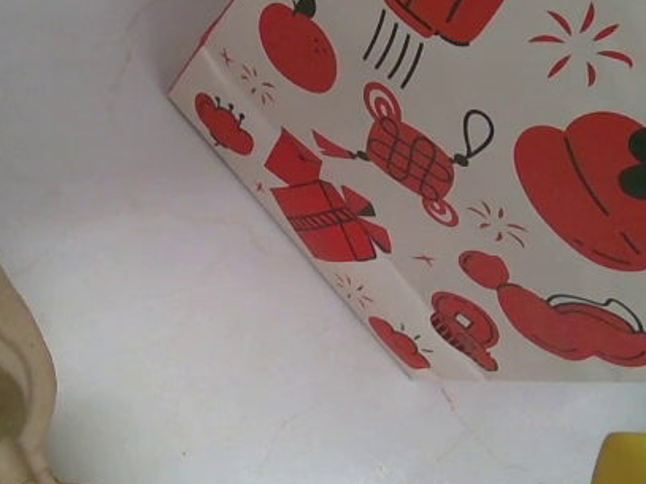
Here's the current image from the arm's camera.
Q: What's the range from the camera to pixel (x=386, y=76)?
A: The distance from the camera to pixel (x=386, y=76) is 204 mm.
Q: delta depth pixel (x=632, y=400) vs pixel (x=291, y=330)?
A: Compared with pixel (x=291, y=330), pixel (x=632, y=400) is farther from the lens by 117 mm.
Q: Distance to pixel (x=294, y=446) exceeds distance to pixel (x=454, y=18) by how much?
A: Pixel (x=294, y=446) is more remote from the camera than pixel (x=454, y=18) by 142 mm.
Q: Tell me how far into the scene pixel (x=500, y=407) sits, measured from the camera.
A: Seen from the camera, pixel (x=500, y=407) lies at a depth of 386 mm.
